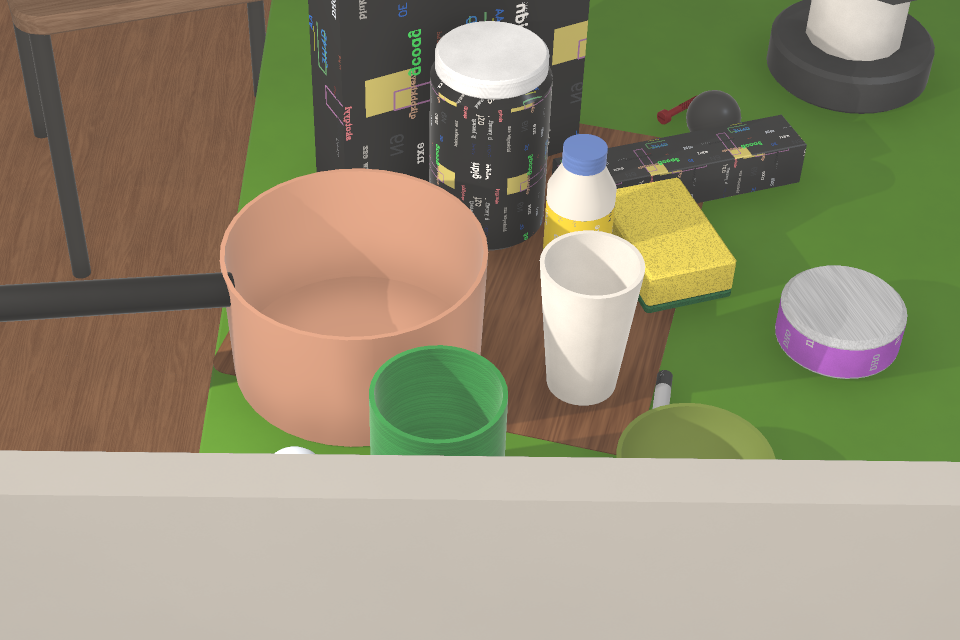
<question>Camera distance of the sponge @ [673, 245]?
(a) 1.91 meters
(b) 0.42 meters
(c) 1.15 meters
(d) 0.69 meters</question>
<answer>c</answer>
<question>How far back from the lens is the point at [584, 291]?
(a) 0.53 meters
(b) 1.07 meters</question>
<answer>b</answer>
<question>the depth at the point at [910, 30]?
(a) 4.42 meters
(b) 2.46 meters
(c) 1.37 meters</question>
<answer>c</answer>
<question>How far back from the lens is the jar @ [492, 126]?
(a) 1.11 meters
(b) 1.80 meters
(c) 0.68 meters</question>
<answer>a</answer>
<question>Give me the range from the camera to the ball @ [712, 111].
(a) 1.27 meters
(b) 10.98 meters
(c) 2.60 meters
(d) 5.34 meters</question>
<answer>a</answer>
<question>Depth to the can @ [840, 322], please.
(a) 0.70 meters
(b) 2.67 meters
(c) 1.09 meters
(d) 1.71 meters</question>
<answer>c</answer>
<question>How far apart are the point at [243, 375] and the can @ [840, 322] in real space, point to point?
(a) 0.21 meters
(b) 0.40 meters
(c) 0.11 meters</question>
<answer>b</answer>
